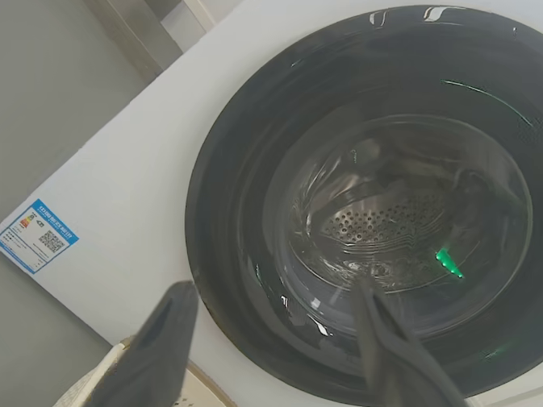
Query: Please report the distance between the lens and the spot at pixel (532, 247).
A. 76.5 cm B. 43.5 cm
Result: B
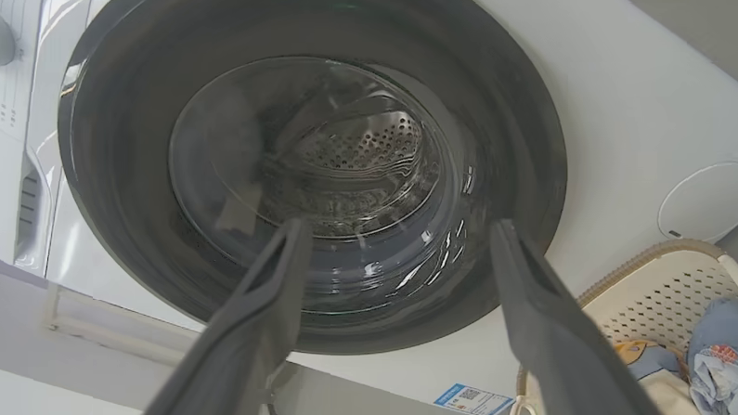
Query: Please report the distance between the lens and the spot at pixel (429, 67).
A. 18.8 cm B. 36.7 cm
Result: B
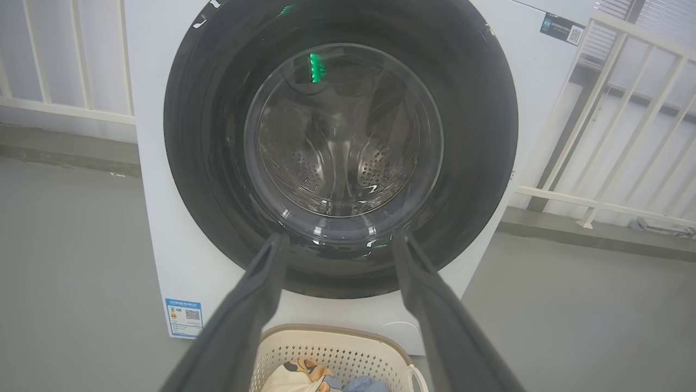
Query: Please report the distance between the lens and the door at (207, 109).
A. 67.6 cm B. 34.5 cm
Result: B
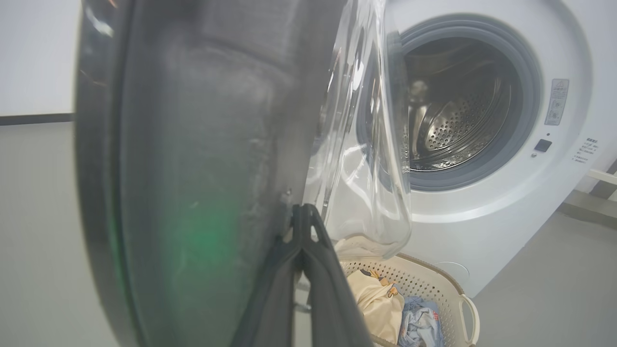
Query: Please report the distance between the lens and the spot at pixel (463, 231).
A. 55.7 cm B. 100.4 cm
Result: A
